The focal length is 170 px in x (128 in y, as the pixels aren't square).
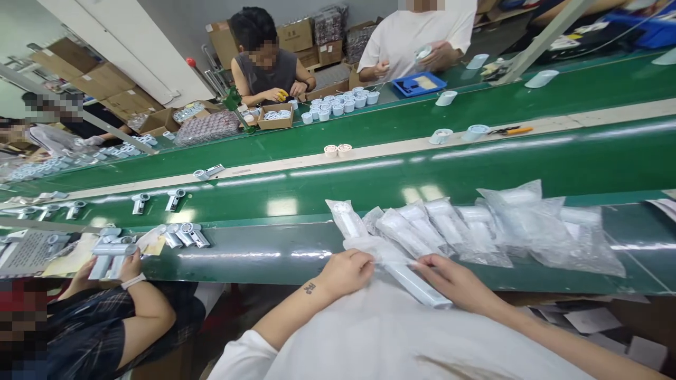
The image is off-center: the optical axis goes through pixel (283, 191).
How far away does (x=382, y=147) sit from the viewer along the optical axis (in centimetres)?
71.2

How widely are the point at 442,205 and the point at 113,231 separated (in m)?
1.43

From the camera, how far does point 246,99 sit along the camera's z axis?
3.789 ft

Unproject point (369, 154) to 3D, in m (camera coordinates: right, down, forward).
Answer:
(0.373, -0.213, 0.719)

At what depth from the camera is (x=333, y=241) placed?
57.8 centimetres

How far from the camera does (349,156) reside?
733 mm

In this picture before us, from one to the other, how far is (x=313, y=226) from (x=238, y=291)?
1061mm

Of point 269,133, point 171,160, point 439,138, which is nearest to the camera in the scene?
point 439,138

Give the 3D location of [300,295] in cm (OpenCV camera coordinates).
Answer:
(3.2, 25.6, 30.7)

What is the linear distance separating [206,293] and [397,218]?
3.045ft

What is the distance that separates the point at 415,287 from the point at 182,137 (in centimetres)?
141.8

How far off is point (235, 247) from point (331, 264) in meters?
0.45

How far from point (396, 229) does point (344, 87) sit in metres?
1.87

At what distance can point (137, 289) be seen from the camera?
0.59 metres

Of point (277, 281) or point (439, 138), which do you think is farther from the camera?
point (439, 138)

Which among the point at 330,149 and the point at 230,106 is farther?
the point at 230,106

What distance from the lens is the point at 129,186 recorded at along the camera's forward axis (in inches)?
43.32

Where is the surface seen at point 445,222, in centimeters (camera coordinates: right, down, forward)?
(46.0, 11.9, 47.1)

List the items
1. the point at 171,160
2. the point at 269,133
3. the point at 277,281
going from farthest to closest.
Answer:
the point at 171,160 → the point at 269,133 → the point at 277,281

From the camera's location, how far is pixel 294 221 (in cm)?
66.1

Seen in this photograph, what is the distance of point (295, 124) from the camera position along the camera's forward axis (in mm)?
963

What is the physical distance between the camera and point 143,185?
1.05 metres

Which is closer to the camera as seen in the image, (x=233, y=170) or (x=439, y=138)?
(x=439, y=138)
